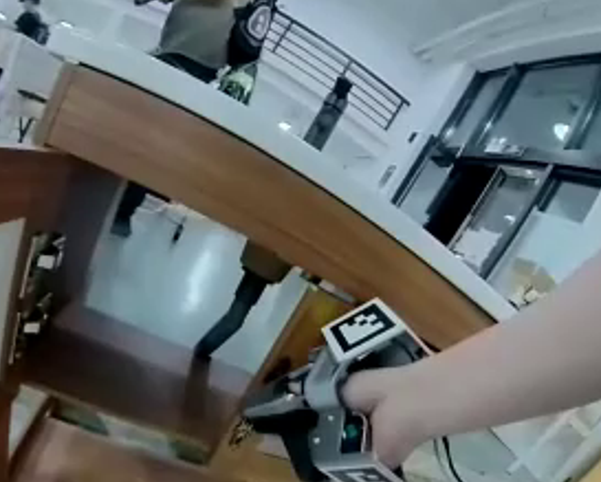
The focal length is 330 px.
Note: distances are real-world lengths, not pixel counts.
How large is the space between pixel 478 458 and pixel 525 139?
409.3 centimetres

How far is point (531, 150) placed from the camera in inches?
153.60

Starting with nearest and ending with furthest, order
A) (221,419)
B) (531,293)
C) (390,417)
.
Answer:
1. (390,417)
2. (221,419)
3. (531,293)

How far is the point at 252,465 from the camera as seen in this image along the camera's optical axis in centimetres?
36.9

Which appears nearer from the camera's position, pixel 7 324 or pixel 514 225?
pixel 7 324

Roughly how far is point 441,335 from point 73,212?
467 millimetres

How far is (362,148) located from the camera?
6.263 m

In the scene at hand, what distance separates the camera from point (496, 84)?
512.1 cm

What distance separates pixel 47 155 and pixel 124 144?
0.064 metres

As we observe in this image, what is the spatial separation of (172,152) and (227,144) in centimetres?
4.7

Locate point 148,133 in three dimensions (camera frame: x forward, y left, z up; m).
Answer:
(0.275, 0.123, 0.097)

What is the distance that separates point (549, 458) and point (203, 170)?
2462 millimetres

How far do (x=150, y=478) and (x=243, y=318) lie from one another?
410mm

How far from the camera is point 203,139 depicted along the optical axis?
28.8 cm

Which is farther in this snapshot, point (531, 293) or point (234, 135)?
point (531, 293)

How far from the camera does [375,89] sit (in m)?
6.154

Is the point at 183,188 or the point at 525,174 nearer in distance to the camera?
the point at 183,188

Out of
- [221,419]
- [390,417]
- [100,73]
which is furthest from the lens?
[221,419]

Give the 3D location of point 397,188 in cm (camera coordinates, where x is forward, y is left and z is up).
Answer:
(535.8, -148.0, 84.7)

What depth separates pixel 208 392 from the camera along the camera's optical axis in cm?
47.1

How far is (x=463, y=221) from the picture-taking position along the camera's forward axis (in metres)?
4.305

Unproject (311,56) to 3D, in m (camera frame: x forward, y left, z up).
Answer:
(5.957, -0.234, 3.244)

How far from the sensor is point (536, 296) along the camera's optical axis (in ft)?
6.856
